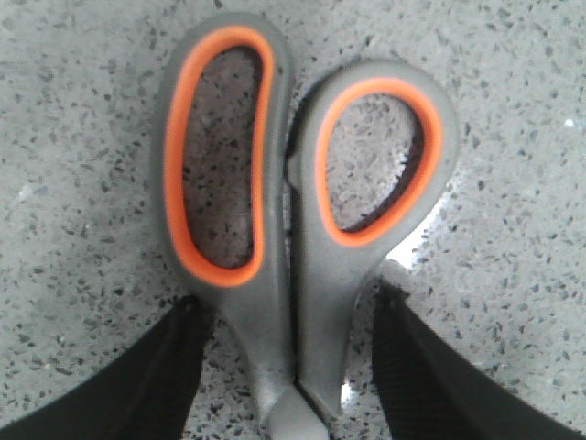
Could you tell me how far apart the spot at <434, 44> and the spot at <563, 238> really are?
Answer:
6.3 centimeters
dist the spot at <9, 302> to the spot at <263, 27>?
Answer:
10.1 centimeters
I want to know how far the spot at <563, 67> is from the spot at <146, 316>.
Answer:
13.2 centimeters
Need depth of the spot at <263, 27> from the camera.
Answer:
11.2 centimeters
